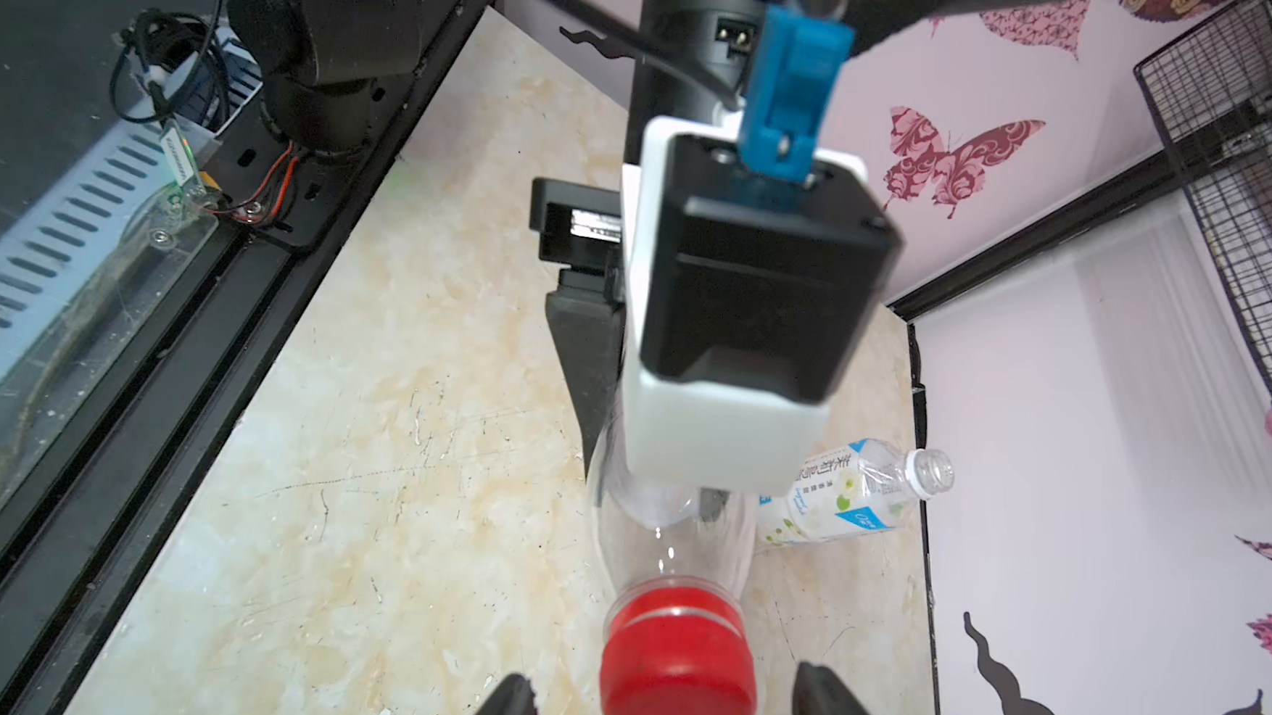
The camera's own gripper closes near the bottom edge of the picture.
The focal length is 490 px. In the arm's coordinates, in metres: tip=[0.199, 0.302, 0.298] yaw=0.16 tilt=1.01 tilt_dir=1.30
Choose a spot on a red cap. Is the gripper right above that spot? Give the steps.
Red cap: at (677, 694)
Where the gripper would land: (669, 696)
Error right in the image ≈ -0.001 m
Error up in the image ≈ 0.000 m
Image right, in the arm's axes = (cos(yaw), sin(yaw)) = (cos(0.16), sin(0.16)) = (0.987, 0.159)
Image up, in the arm's axes = (-sin(yaw), cos(yaw)) = (-0.159, 0.987)
Move = error right × image right + error up × image up = -0.001 × (0.987, 0.159) + 0.000 × (-0.159, 0.987) = (-0.001, 0.000) m
Goal = tip + move = (0.199, 0.302) + (-0.001, 0.000) = (0.198, 0.302) m
Length of the move = √((-0.001)² + 0.000²) = 0.001 m
Lined up (within 0.02 m)? 0.001 < 0.02, so yes
